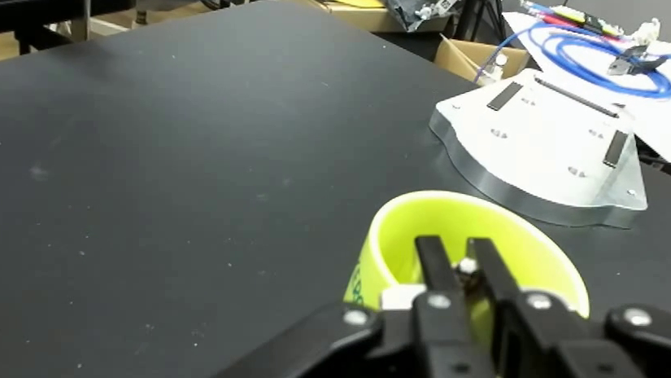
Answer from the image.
The camera sees the spot at (487, 151) at a depth of 46.9 centimeters.
From the lens, the spot at (537, 208) is about 43.7 centimeters away.
The straight-line distance between the spot at (537, 208) and the spot at (584, 226) is 4.5 centimeters.
A string stretched from the spot at (475, 219) to the spot at (561, 303) would measure 12.6 centimeters.
The camera sees the spot at (402, 78) at a depth of 59.4 centimeters.
